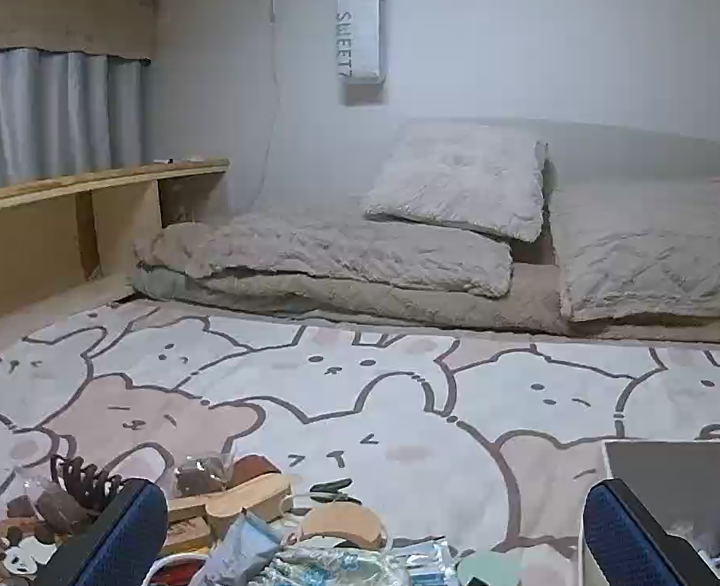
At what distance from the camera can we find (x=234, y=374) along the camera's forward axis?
0.726 metres

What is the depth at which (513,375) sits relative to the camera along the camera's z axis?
2.205ft

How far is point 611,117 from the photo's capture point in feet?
3.636

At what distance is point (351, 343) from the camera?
82.4cm

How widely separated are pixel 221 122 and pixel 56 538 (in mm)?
1347

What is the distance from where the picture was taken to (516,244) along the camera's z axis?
1.038 meters

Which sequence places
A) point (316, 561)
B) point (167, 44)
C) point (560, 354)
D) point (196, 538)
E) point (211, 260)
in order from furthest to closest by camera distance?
point (167, 44) > point (211, 260) > point (560, 354) > point (196, 538) > point (316, 561)

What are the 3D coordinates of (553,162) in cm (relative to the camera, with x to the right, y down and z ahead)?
(49.5, -34.6, 117.7)

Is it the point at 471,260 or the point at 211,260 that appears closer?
the point at 471,260

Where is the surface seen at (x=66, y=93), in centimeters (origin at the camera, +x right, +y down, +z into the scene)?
(-83.1, -58.7, 114.0)

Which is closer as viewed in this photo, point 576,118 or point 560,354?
point 560,354

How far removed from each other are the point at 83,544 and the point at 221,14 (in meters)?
1.622

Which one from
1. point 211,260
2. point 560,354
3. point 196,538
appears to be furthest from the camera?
point 211,260

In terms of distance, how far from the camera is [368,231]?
1.032 m

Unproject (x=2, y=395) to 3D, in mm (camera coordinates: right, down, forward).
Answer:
(-559, 143, 607)

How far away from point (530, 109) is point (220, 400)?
103.1 centimetres

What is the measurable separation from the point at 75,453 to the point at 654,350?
866 millimetres

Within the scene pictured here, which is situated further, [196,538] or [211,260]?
[211,260]

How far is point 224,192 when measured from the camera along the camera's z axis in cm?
149.4

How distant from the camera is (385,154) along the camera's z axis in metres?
1.318

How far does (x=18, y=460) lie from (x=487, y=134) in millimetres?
1117

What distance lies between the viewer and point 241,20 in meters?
1.331

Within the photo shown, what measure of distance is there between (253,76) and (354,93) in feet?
1.069
